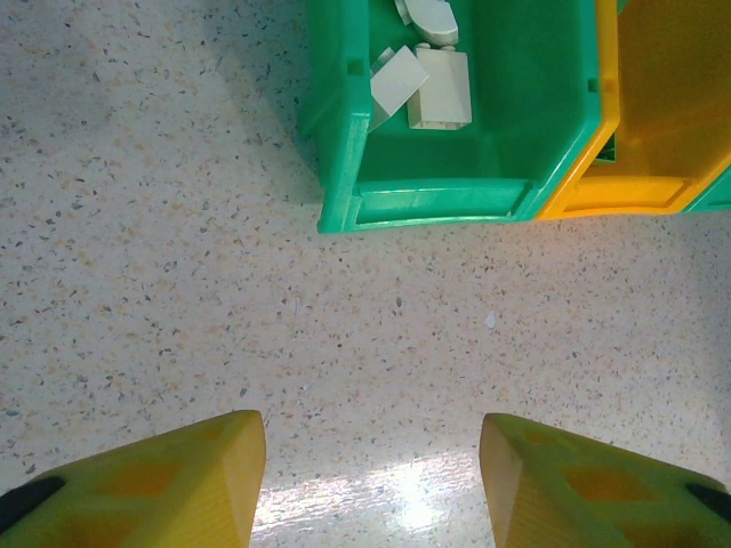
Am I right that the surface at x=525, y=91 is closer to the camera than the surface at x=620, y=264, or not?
Yes.
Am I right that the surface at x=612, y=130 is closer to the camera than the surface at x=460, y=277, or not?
Yes.
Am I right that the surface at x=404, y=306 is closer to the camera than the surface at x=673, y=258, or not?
Yes.
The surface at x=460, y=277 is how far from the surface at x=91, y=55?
Roughly 21.5 cm.
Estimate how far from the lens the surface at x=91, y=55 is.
Roughly 19.4 cm.
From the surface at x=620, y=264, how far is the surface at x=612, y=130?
Roughly 14.2 cm.
